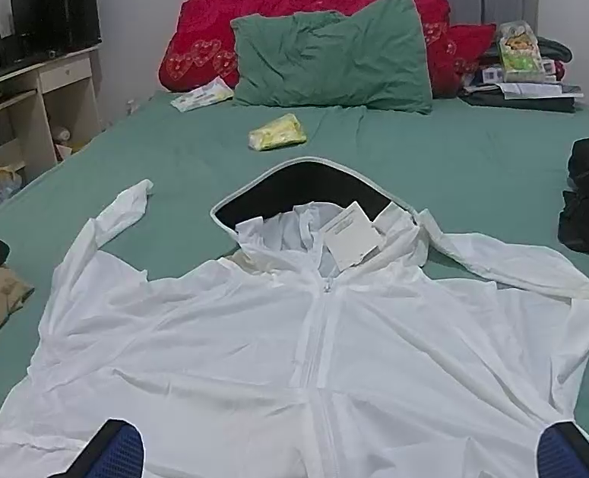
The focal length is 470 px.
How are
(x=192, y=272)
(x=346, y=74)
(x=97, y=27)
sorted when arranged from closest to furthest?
(x=192, y=272) → (x=346, y=74) → (x=97, y=27)

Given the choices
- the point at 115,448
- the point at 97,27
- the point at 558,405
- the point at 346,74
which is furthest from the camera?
the point at 97,27

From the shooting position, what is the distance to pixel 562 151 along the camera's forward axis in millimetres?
880

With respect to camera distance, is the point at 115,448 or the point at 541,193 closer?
the point at 115,448

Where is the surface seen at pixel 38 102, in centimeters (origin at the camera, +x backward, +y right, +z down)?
(-167.0, -106.3, -58.8)

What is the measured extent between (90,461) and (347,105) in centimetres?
124.6

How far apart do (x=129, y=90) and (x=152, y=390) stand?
2016mm

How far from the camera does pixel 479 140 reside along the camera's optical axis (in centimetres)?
94.7

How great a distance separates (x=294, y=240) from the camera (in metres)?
0.60

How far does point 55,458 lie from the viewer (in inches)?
12.91

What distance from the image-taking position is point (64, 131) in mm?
2005

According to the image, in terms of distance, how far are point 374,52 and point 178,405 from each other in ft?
3.53

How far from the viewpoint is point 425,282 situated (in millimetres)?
494

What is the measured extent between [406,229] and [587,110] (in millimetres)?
1068

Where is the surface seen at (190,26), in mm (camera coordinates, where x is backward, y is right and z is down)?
(-1527, -383, -764)

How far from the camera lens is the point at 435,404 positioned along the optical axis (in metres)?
0.35

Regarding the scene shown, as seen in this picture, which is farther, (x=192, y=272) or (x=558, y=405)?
(x=192, y=272)

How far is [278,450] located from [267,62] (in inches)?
49.90

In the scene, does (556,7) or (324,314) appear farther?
(556,7)

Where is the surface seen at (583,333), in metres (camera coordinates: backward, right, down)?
(-0.391, 0.285, 0.088)

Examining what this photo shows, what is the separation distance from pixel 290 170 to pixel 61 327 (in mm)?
346

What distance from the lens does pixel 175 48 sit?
5.013 ft

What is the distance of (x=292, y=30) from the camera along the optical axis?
133.1cm
